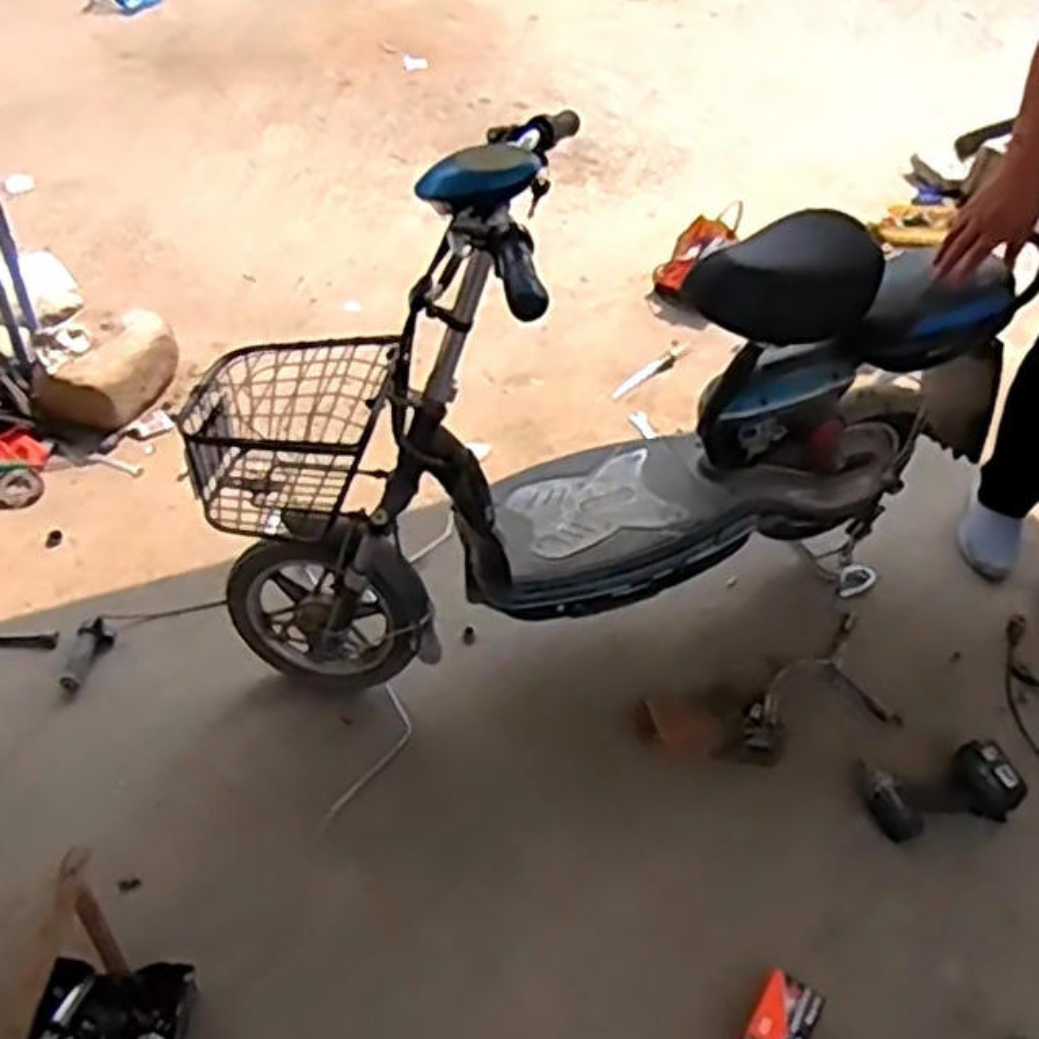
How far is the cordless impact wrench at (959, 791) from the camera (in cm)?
154.3
